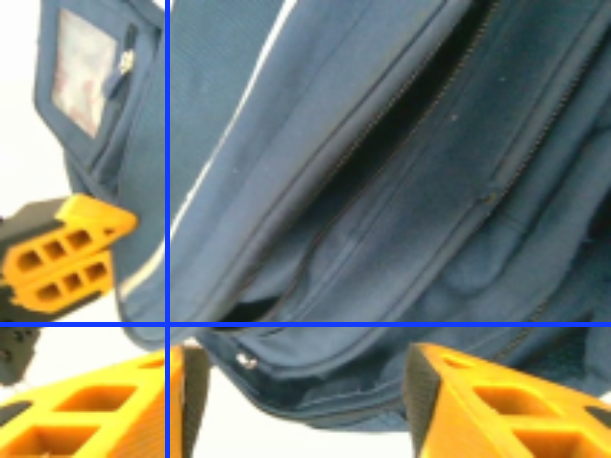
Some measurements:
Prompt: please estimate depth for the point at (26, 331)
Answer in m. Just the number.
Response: 0.206

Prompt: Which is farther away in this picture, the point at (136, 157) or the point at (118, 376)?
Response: point at (136, 157)

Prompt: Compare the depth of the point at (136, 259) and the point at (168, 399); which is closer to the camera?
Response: point at (168, 399)

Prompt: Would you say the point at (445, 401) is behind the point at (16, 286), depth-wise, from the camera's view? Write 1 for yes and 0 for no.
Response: 0

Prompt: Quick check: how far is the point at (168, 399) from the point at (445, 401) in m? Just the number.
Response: 0.052

